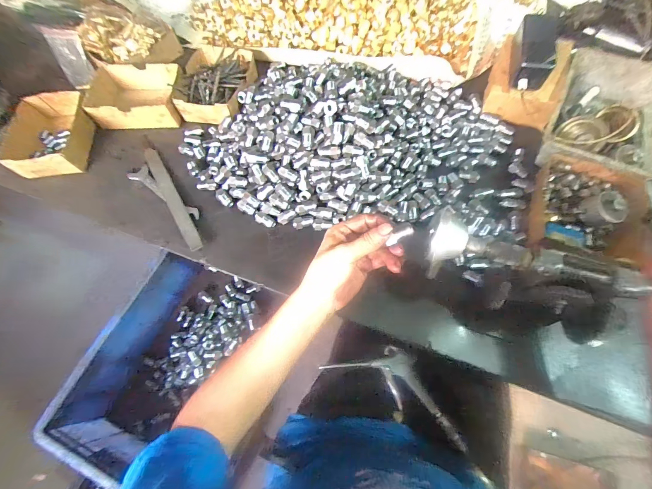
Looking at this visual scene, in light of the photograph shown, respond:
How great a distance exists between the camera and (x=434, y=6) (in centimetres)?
66.6

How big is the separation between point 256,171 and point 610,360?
0.581m

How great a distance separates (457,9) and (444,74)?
0.204 metres

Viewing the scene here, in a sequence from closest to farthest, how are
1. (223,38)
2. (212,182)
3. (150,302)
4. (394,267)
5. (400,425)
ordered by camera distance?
(394,267) → (400,425) → (212,182) → (150,302) → (223,38)

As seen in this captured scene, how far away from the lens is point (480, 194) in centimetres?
49.3

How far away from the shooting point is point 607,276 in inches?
10.85

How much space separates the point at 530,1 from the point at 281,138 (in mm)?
721

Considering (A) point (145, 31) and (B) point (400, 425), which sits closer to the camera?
(B) point (400, 425)

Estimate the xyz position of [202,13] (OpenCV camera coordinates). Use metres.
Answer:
(-0.321, -0.599, 0.762)

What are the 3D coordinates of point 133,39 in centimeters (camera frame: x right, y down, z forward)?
(-41.3, -43.9, 63.1)

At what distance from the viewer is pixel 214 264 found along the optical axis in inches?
20.19

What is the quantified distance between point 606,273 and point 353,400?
0.418 m

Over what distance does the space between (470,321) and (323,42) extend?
2.124 ft

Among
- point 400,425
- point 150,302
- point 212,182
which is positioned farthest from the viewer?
point 150,302

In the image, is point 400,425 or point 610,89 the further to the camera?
point 610,89

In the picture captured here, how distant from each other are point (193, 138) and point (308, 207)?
0.302 m

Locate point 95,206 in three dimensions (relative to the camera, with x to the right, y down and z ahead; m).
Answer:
(-0.445, -0.073, 0.568)

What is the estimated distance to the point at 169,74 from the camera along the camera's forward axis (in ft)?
2.064

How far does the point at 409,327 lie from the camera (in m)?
0.443

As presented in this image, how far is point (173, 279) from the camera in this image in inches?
25.25

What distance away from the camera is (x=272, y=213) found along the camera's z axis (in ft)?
1.643

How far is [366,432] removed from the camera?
1.516 ft

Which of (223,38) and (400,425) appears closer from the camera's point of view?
(400,425)
